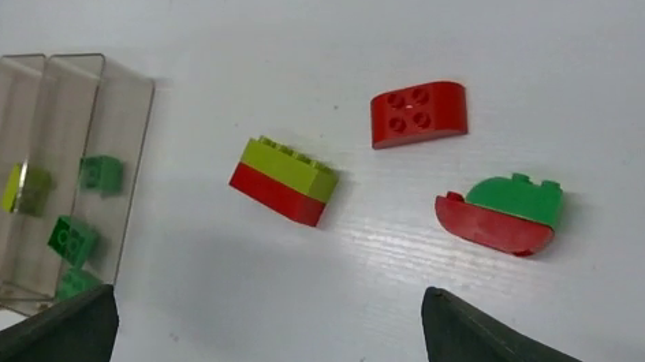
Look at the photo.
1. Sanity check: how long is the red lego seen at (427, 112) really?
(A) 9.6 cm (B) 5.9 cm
(B)
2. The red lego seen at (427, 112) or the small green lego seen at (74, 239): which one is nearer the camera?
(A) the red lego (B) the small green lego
(A)
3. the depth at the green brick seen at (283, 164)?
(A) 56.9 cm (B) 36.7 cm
(B)
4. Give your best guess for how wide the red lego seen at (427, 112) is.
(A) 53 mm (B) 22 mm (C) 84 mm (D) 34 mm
(D)
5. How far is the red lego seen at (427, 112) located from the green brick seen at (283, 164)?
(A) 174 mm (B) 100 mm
(B)
